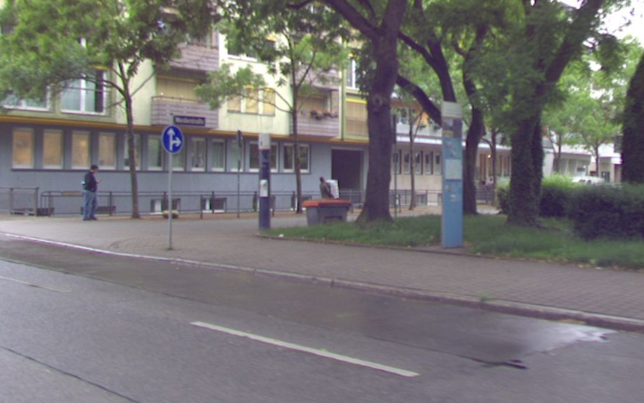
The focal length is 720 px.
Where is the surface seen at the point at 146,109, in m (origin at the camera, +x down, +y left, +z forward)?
(-4.35, 8.37, 35.25)

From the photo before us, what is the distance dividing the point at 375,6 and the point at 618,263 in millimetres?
15056

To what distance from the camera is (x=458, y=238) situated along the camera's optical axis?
14.1m

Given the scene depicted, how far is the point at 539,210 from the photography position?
1750cm

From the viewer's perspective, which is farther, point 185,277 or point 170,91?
point 170,91

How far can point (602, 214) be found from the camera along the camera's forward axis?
46.2 feet

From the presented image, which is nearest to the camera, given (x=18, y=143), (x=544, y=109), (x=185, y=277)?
(x=185, y=277)

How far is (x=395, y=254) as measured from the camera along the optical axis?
44.5 feet

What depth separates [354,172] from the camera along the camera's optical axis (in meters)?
49.4

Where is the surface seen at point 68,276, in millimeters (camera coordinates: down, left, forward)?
(1138, 3945, 11839)

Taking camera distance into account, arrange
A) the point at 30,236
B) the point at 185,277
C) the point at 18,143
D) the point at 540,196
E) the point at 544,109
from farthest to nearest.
the point at 18,143
the point at 30,236
the point at 540,196
the point at 544,109
the point at 185,277

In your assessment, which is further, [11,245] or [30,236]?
[30,236]

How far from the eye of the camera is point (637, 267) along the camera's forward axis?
10762mm

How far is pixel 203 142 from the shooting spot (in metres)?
39.0

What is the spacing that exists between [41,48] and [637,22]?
71.6 ft

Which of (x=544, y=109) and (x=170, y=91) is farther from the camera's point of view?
(x=170, y=91)

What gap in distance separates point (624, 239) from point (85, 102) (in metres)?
26.3

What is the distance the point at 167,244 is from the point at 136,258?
2.28m

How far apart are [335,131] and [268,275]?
106 ft

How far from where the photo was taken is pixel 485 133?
23.0 metres

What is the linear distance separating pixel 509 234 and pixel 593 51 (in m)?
4.19

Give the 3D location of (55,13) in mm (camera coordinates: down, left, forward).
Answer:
(-4860, 7006, 19419)

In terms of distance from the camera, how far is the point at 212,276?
38.9 feet
